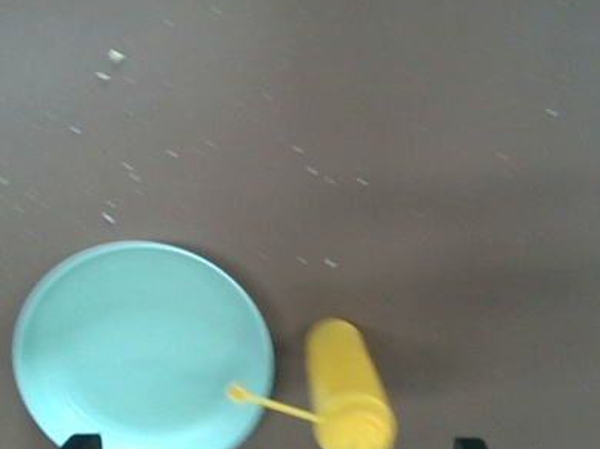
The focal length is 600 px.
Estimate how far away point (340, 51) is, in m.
0.456
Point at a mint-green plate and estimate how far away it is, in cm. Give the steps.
Position in the image: (137, 332)
Opposite edges: (30, 296), (257, 420)
Span in the image = √((257 − 30)² + (420 − 296)²) = 259 px
True span ≈ 20.2 cm
Depth = focal length × true span / span in the image = 600 × 20.2 / 259 = 46.8 cm
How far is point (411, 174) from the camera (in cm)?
48.0
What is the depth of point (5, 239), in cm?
46.4
